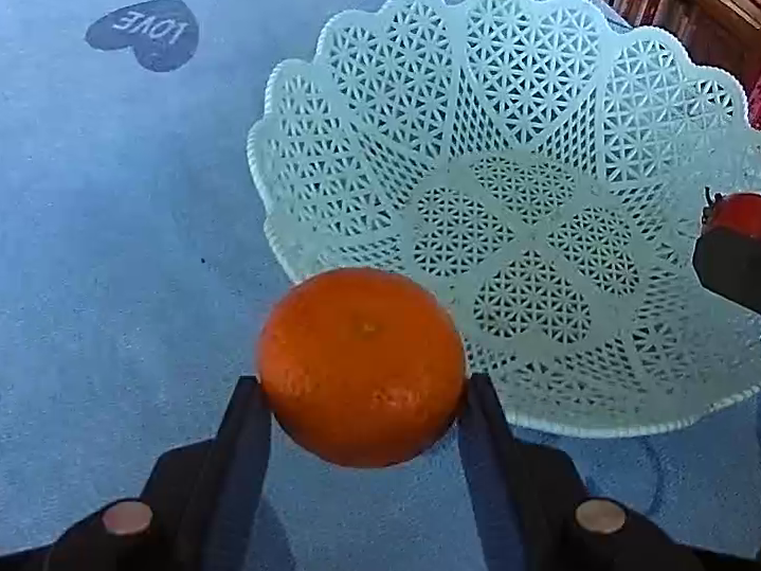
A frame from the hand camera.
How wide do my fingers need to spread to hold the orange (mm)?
36 millimeters
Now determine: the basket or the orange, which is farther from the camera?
the basket
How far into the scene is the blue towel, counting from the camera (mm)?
257 millimeters
